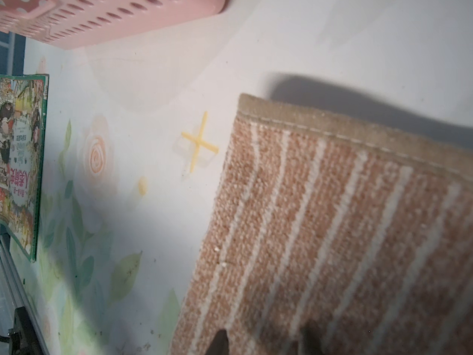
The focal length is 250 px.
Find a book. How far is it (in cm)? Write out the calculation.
Position in the image: (21, 111)
Opposite edges: (12, 238), (23, 75)
Size in pixels = sqrt((23 - 12)**2 + (238 - 75)**2) = 163 px
Actual size ~ 23.6 cm
Distance from the camera = focal length * actual size / size in pixels = 250 * 23.6 / 163 = 36.2 cm
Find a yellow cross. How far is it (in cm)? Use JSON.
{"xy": [191, 137], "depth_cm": 14.5}
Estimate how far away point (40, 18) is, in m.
0.178
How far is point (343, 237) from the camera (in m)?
0.084
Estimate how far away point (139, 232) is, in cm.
18.0
